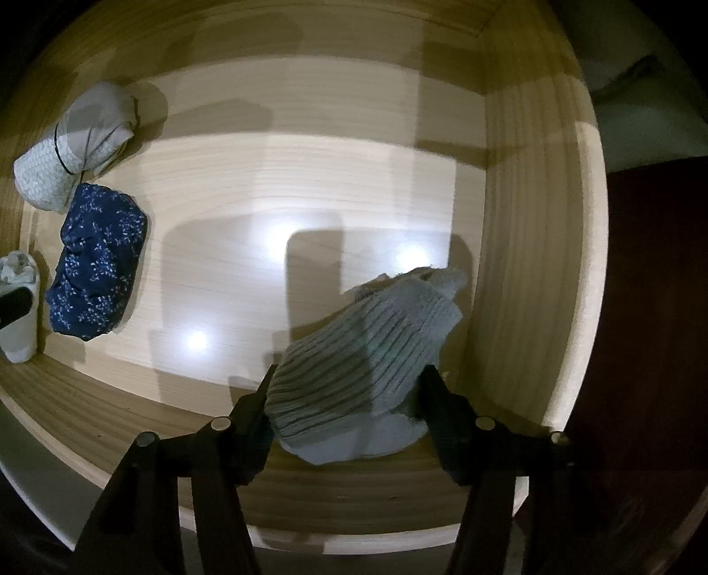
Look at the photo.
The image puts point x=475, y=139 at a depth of 10.8 cm.
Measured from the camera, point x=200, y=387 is 11.5 cm away.
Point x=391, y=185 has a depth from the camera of 10.9 cm.
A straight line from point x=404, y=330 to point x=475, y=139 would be 10.0 cm long.
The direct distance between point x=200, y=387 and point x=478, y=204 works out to 16.1 cm.
